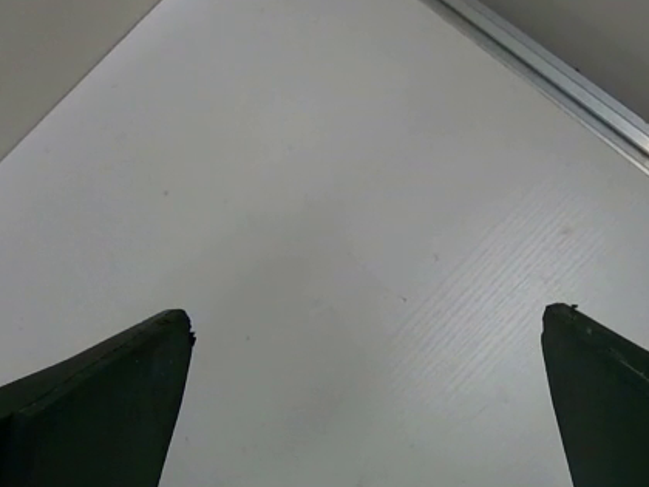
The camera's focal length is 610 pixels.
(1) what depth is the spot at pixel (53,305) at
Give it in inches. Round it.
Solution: 22 inches.
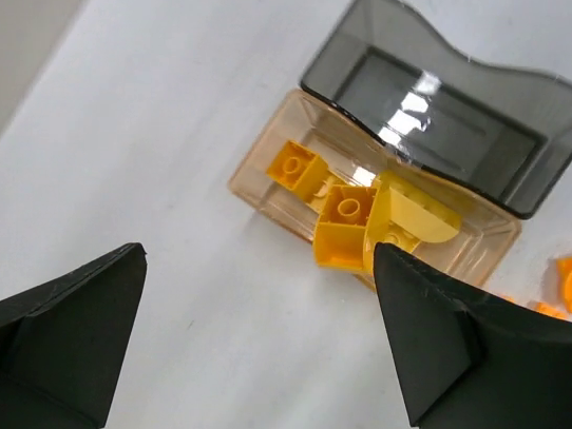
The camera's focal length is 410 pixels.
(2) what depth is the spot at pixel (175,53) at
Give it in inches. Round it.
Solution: 14 inches.
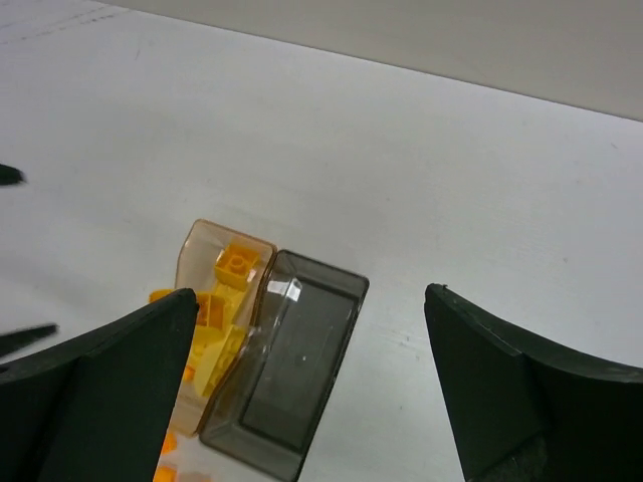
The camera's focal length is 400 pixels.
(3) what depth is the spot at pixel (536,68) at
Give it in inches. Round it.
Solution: 15 inches.
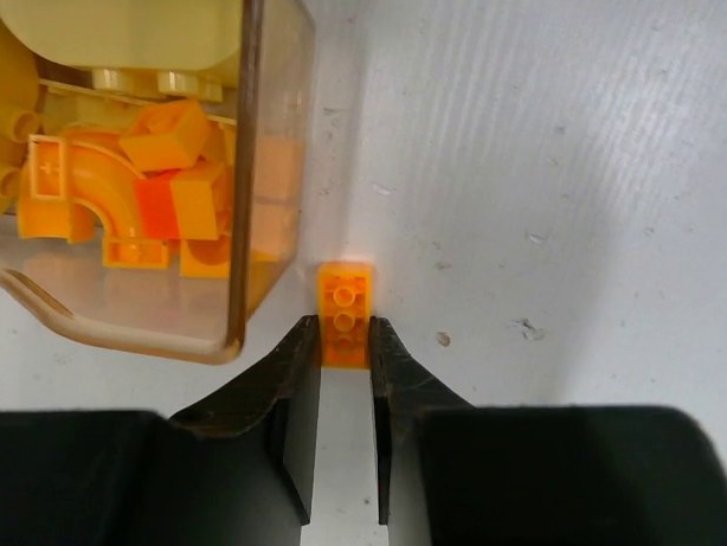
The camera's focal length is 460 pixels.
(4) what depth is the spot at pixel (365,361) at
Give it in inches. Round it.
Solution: 4 inches.
